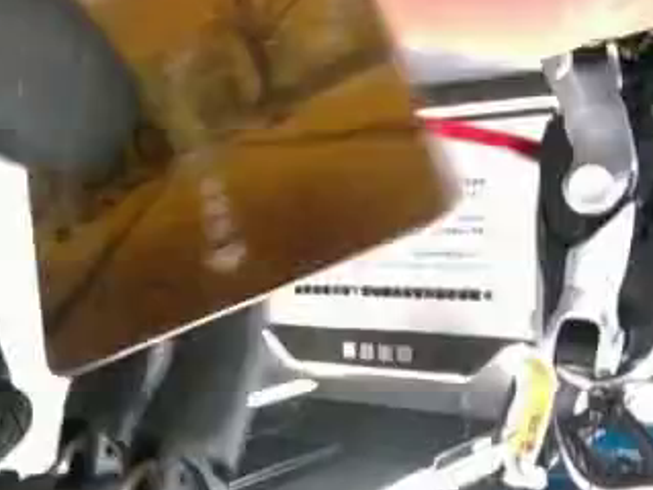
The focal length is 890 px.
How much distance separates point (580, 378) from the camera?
5.599 feet

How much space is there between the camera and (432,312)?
7.920 meters

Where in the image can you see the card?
[226,103]

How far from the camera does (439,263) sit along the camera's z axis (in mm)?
7942

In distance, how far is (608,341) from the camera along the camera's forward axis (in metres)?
1.692

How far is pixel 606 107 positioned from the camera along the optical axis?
1.658m

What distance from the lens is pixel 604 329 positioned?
168.8 cm
